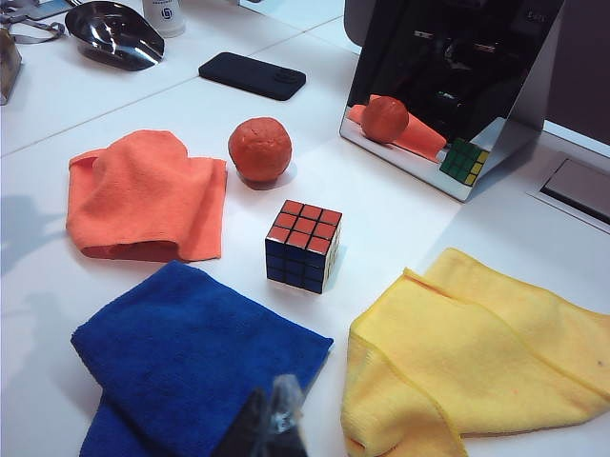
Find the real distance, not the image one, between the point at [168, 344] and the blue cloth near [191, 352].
0.019 m
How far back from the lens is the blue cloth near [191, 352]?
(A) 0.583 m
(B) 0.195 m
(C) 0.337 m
(C)
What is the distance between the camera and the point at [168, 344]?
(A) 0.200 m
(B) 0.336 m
(B)
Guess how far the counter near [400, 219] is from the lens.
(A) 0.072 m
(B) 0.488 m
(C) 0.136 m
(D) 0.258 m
(B)
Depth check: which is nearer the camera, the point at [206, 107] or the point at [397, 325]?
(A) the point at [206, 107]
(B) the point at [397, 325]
(B)
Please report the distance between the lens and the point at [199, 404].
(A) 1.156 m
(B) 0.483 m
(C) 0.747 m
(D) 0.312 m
(D)
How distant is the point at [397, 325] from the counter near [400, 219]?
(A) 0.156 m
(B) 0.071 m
(A)
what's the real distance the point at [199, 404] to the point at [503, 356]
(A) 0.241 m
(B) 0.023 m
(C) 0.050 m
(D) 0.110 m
(A)
